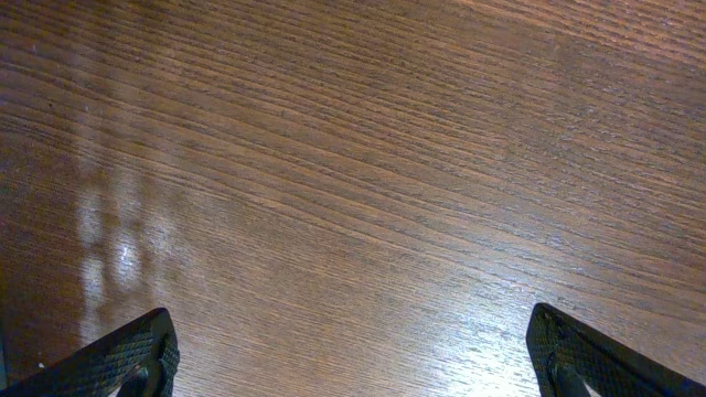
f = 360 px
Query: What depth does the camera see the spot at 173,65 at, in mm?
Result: Around 149 mm.
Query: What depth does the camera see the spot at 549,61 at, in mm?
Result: Around 138 mm.
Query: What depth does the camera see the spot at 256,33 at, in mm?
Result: Around 143 mm.
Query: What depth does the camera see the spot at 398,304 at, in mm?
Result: Around 175 mm.
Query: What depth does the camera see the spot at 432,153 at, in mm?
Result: Around 152 mm.
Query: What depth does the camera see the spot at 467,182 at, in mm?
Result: Around 154 mm.
